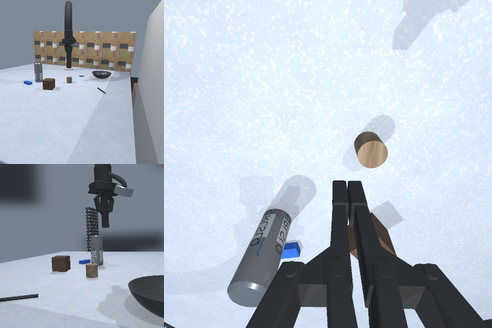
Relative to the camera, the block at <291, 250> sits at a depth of 13.8 inches.
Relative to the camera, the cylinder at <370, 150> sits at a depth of 8.7 inches.
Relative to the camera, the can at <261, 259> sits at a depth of 9.1 inches.
